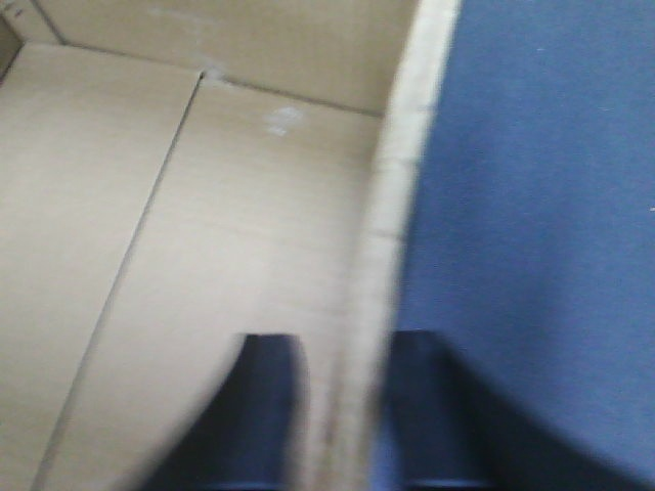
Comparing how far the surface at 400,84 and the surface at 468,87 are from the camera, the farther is the surface at 468,87.
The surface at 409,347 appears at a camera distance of 4.0 inches.
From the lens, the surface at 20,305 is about 11.4 inches away.
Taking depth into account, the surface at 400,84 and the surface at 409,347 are 2.4 inches apart.
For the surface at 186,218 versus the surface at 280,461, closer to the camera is the surface at 280,461.
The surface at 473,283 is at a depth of 13.4 inches.
